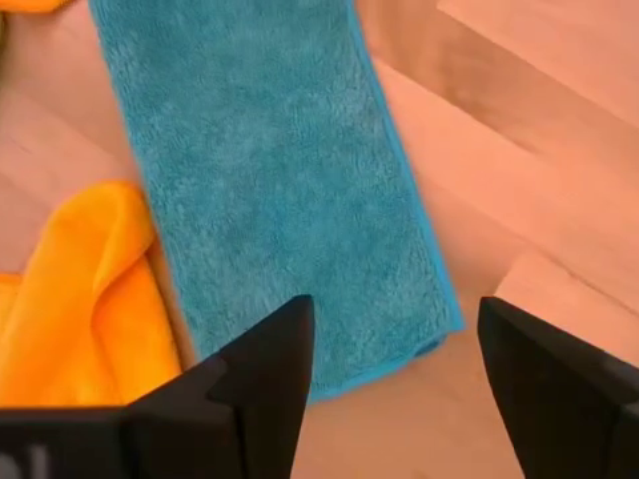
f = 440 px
Teleop question: on the wrist feed, do I drive up or down to aim at the orange towel at x=55, y=338? Answer: Down.
Estimate the straight-line distance from the gripper tips to the teal towel at x=286, y=204. I need it in mm. A rough figure will do. Answer: ~164 millimeters.
To grab the orange towel at x=55, y=338, do I steer left or right? Answer: Left.
how far do I still have to push forward to be even with the orange towel at x=55, y=338
I need it in mm. A rough figure will do. Answer: ~116 millimeters.
